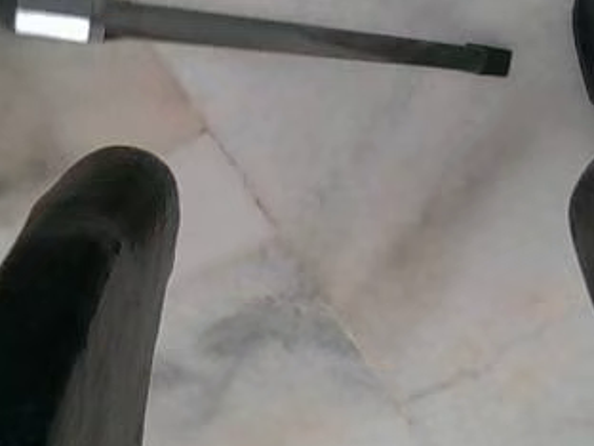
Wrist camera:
Query: Quick sanity check: the point at <69, 121> more than 1000 mm out from the camera? (Y/N)
Result: N
Query: How much distance separates the camera from the point at <545, 8>? No need to be exact.
Result: 566 mm from the camera.
Query: Please identify which of the point at <50, 366> and the point at <530, 216> is nearest the camera.
Result: The point at <50, 366> is in front.
